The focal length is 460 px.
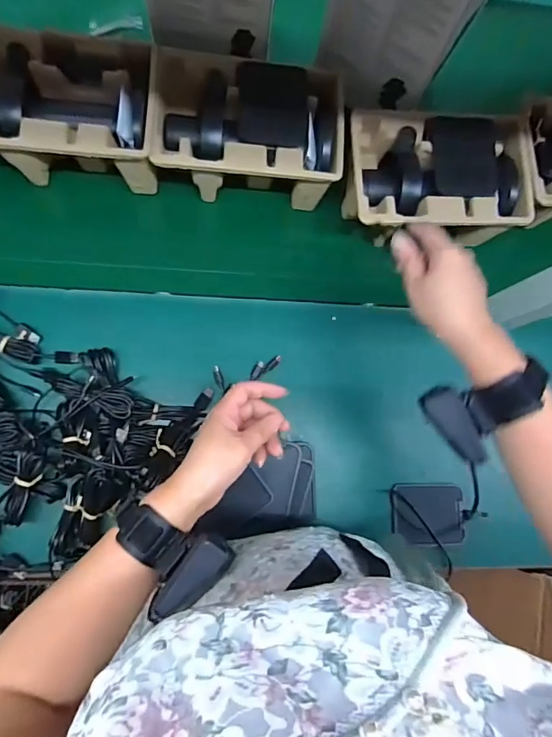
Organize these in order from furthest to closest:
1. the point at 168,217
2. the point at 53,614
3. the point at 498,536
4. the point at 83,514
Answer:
the point at 168,217 → the point at 498,536 → the point at 83,514 → the point at 53,614

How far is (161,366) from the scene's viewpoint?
0.620 metres

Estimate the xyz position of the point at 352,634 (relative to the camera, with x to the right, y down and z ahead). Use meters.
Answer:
(0.039, 0.137, 0.235)

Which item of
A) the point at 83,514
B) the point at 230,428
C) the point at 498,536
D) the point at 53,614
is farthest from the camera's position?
the point at 498,536

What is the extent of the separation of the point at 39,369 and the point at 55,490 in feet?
0.483

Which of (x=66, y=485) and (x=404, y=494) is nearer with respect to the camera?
(x=66, y=485)

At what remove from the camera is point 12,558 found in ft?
1.745

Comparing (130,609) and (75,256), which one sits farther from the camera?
(75,256)

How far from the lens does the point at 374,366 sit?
63.3 centimetres

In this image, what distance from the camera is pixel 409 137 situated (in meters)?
0.566

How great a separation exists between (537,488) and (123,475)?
41.5cm

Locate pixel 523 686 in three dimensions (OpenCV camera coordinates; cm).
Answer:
(11.4, 14.7, 21.1)

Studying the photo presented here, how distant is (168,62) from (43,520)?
22.31 inches

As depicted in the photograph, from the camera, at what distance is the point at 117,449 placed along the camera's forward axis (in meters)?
0.515

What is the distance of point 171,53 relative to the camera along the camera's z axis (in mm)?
528

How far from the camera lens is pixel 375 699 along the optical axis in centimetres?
20.5

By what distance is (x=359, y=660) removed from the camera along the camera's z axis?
223mm

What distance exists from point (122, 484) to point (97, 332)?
0.647 ft

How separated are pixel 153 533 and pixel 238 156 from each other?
419 mm

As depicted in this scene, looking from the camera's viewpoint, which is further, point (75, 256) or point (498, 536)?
point (75, 256)

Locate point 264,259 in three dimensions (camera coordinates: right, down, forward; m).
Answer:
(-0.019, -0.182, 0.763)

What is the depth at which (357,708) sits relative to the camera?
202 mm

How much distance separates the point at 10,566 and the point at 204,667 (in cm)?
41.3
